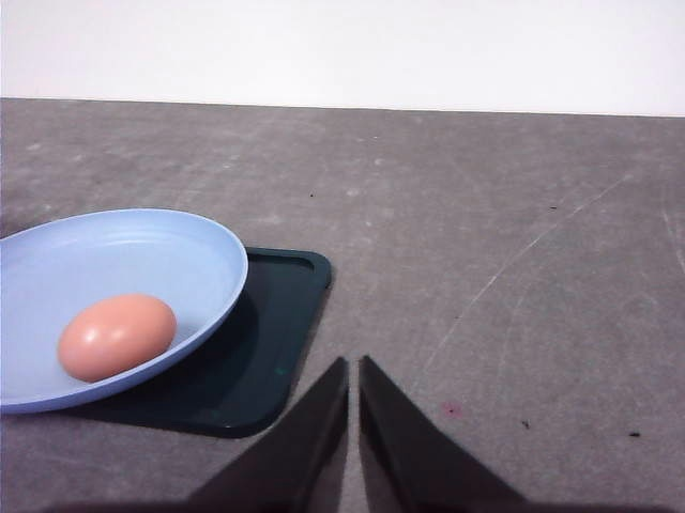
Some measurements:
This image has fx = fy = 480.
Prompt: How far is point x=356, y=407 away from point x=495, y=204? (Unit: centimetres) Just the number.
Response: 39

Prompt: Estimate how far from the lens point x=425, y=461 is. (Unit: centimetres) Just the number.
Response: 7

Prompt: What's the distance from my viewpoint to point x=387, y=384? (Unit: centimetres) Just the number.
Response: 11

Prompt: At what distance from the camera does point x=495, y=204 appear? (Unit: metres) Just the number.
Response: 0.46

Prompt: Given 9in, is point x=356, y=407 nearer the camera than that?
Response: Yep.

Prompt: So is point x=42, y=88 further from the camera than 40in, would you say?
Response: Nope.

